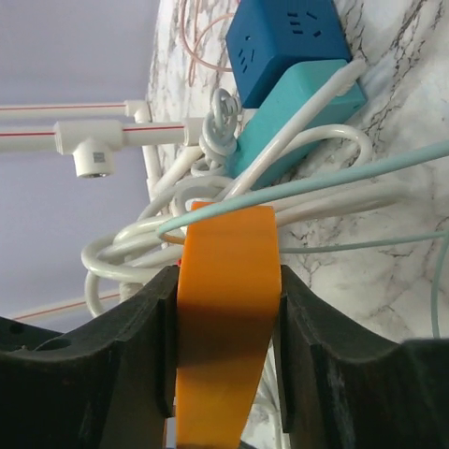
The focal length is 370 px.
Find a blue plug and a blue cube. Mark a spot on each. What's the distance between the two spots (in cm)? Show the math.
Blue plug: pixel (304, 79), depth ≈ 21.9 cm
Blue cube: pixel (273, 35), depth ≈ 22.1 cm
Gap in the image plane ≈ 3.3 cm
Depth gap = 22.1 - 21.9 = 0.2 cm
Straight-line distance = √(gap in the image plane² + depth gap²) = √(3.3² + 0.2²) = 3.3 cm
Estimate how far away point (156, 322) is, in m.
0.102
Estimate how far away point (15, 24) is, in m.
0.577
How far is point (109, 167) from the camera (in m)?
0.384
